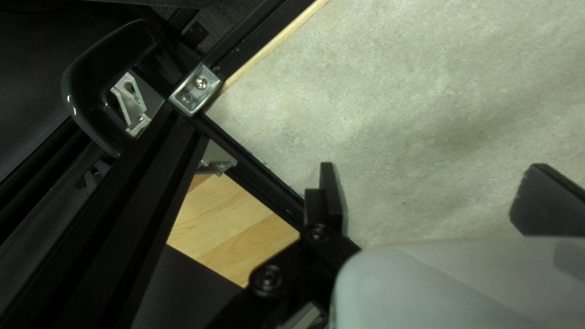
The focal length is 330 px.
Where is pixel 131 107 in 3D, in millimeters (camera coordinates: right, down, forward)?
(-103, -37, 209)

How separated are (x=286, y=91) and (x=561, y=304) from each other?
19.9 cm

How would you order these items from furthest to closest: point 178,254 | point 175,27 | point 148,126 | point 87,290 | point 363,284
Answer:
point 175,27 > point 178,254 > point 148,126 > point 87,290 > point 363,284

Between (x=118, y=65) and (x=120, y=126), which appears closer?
(x=120, y=126)

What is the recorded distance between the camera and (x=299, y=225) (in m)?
0.30

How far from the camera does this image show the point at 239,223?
0.33 metres

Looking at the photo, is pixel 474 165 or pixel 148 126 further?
pixel 474 165

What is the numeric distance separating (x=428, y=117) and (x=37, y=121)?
61.5 cm

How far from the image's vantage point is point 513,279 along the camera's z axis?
70 millimetres

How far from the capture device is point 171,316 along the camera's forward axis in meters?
0.52

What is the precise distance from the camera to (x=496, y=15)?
0.670 feet

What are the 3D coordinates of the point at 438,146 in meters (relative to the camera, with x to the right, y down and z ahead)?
(0.120, -0.015, 0.268)

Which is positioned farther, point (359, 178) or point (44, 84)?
point (44, 84)

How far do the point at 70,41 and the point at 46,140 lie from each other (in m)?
0.29

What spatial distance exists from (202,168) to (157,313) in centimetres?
39.4

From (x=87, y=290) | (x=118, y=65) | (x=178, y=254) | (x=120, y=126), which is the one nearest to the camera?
(x=87, y=290)

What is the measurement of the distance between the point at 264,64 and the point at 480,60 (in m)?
0.15

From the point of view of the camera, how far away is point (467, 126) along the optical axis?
10.05 inches

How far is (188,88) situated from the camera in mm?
226

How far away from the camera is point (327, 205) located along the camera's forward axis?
115 millimetres

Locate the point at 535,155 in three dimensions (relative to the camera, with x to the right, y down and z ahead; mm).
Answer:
(203, -8, 272)

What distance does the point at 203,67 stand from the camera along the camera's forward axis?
0.23 metres

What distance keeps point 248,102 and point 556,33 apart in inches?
8.23
